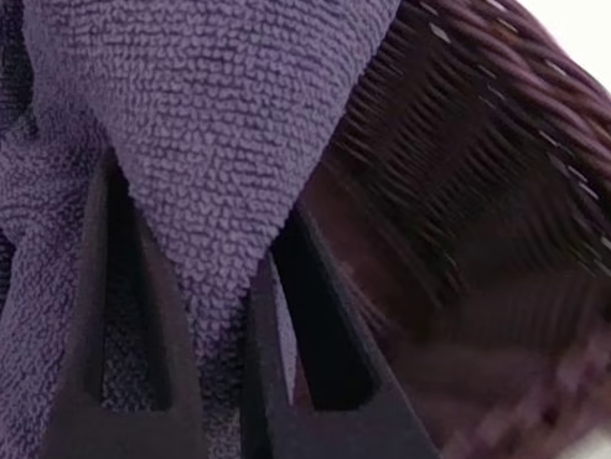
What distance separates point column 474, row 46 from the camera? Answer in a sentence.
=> Measured from the camera, point column 474, row 46 is 21.4 centimeters away.
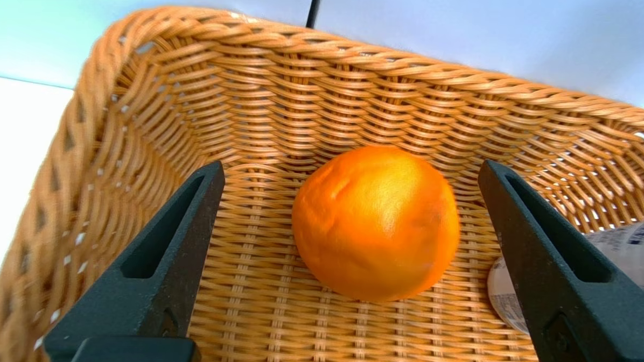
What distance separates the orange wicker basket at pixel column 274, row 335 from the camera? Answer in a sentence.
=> Measured from the camera, the orange wicker basket at pixel column 274, row 335 is 17.8 centimeters away.
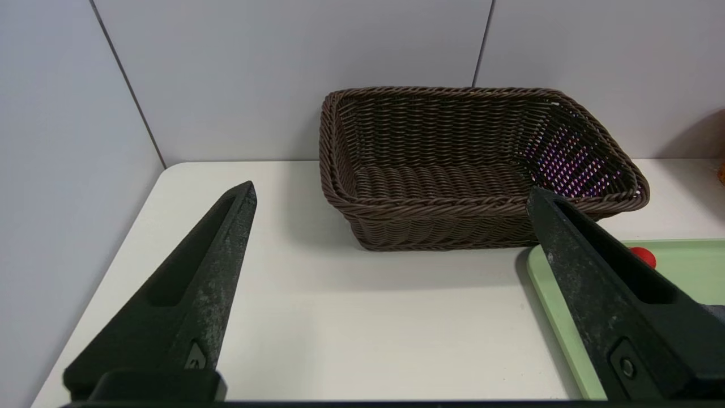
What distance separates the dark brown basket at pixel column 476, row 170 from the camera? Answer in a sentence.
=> Measured from the camera, the dark brown basket at pixel column 476, row 170 is 47.6 centimeters away.
